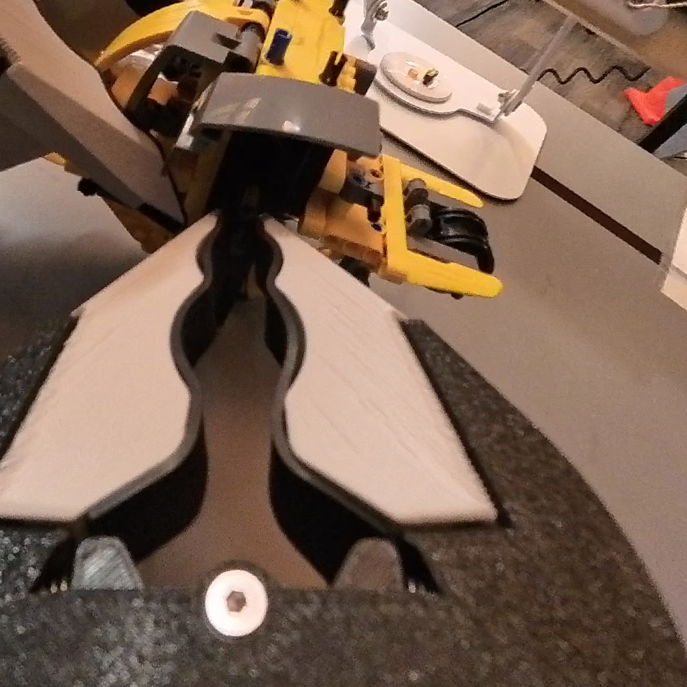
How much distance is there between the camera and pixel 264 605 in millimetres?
56

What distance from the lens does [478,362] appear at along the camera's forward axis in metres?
0.29

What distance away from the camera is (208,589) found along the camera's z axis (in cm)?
5.9

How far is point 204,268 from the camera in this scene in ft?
0.35

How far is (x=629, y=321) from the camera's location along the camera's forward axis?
36.6cm

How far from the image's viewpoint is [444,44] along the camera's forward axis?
19.41 inches

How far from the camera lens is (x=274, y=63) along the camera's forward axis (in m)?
0.14

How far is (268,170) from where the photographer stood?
0.474ft
